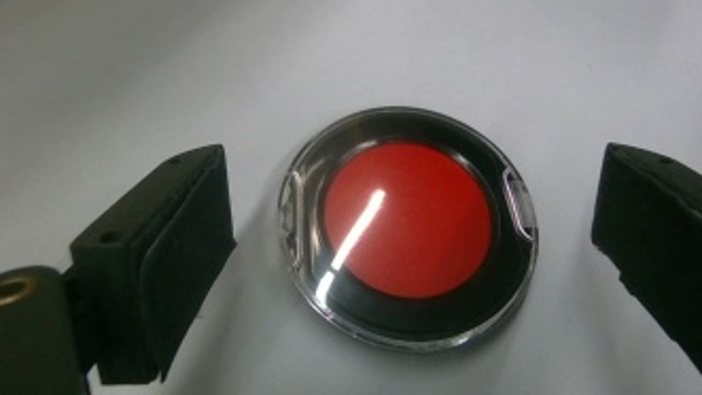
Seen from the camera, the small round case located at <408, 228> lies at a depth of 11.1 centimeters.
From the image, the width of the small round case located at <408, 228> is estimated at 6.3 centimeters.
